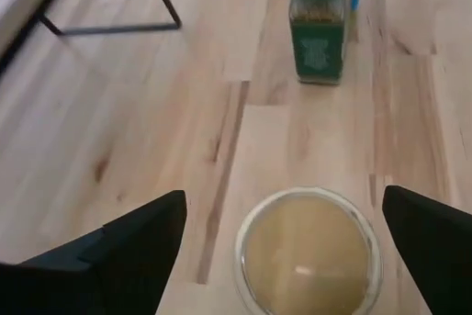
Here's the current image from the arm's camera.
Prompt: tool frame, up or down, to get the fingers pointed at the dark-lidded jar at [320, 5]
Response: up

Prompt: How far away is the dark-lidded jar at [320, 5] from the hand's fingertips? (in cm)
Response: 16.1

